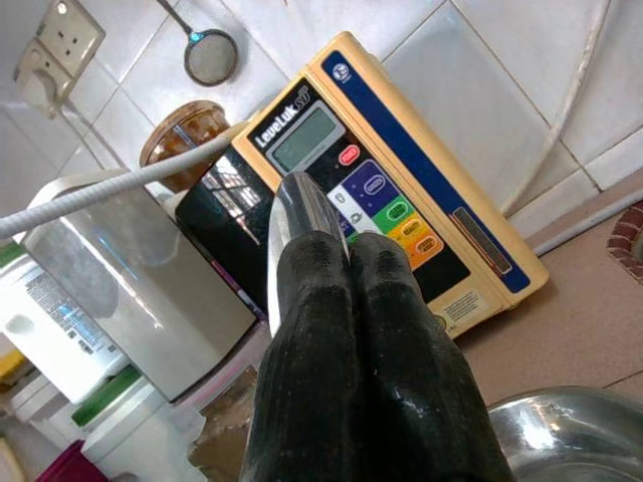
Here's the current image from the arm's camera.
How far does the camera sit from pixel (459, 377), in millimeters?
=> 61 mm
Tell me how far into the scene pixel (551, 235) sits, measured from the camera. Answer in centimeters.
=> 43.2 cm
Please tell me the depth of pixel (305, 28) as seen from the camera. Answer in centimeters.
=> 47.9 cm
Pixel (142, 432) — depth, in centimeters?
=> 35.7 cm
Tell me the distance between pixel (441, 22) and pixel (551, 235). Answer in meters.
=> 0.262 m
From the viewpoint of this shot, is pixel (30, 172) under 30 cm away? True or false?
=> false
